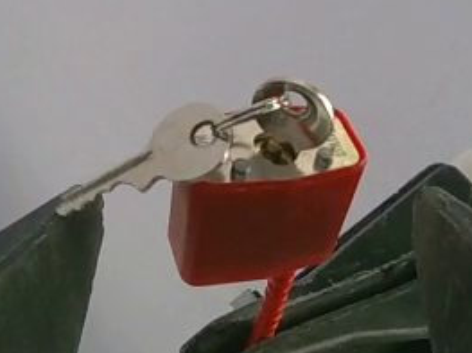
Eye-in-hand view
Please work out how wide the small padlock is. Report lengths in millimeters. Leave out the unit.
Answer: 43
Work out how far the small silver key at pixel (185,147) is from the camera's viewpoint. Report lengths in millimeters. Leave out the unit.
Answer: 116
Checking: how far is the small padlock at pixel (264,215) from the small silver key at pixel (185,147), in millimeters? Leave out the unit.
Answer: 21
